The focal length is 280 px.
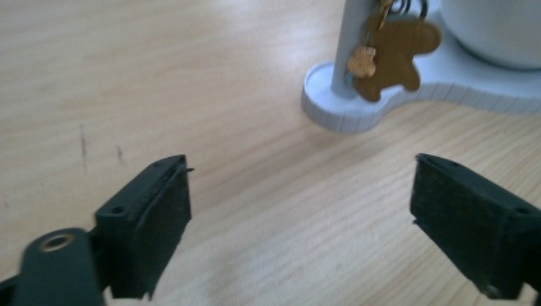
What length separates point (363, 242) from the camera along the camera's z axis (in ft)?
0.460

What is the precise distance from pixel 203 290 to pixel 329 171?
0.093 meters

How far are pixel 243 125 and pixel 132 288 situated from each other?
0.132m

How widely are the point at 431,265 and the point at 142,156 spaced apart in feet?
0.564

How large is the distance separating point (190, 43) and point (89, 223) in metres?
0.167

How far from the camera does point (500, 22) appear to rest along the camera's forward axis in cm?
16.6

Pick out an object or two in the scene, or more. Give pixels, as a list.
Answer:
- brown keyring charm [394,58]

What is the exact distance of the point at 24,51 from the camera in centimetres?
23.8

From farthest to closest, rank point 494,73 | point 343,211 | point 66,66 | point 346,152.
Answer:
1. point 66,66
2. point 494,73
3. point 346,152
4. point 343,211

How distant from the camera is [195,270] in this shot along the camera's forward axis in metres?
0.133

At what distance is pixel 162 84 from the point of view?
21.2 centimetres

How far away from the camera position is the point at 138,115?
0.193 m

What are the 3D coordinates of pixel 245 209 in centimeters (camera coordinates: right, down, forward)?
(-1.3, 3.1, 15.1)

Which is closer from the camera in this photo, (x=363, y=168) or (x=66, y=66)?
(x=363, y=168)

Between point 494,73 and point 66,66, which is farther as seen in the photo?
point 66,66

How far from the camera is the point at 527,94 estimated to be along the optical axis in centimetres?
18.4

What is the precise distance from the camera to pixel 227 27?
10.16 inches

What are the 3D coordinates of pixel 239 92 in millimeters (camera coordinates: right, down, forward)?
(-22, -45, 206)
